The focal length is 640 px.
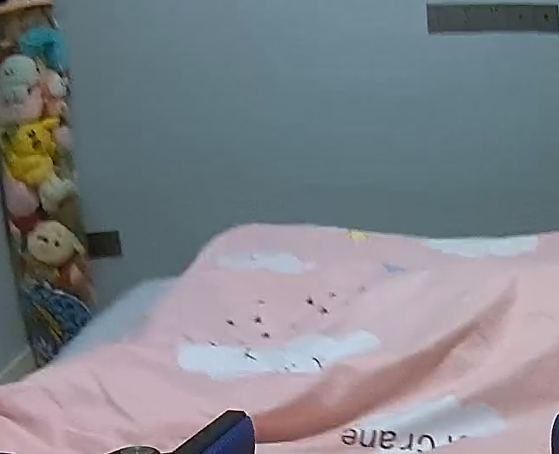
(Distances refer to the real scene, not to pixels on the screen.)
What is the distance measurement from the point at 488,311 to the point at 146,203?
1.62m

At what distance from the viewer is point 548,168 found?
1.86 meters

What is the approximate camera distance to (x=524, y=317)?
61.4 cm

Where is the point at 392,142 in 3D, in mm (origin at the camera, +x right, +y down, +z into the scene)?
(342, -261, 1937)

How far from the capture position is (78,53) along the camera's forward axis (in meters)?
2.01

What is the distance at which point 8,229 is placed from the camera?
2014mm

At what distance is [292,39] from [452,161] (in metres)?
0.63

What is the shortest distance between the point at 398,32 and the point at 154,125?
2.685ft

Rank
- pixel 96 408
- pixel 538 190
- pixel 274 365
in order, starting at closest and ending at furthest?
1. pixel 96 408
2. pixel 274 365
3. pixel 538 190

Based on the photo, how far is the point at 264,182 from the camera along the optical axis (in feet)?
6.63

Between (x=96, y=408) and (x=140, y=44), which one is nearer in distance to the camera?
(x=96, y=408)

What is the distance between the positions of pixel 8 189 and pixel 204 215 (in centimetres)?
66.2

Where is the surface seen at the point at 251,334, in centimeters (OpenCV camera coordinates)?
(-3.8, 13.8, 81.9)

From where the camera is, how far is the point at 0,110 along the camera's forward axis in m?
1.88

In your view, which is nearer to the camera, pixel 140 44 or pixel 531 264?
pixel 531 264

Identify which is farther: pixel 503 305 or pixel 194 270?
pixel 194 270

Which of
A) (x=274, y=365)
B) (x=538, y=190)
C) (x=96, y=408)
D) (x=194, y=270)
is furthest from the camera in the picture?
(x=538, y=190)

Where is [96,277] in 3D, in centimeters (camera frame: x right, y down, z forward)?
(-64.8, 16.8, 218.2)

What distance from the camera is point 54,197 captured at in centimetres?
195.9

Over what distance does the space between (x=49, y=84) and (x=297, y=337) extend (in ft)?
4.83

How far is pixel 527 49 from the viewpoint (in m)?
1.81

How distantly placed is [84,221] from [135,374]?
5.299ft

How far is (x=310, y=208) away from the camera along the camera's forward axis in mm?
2015
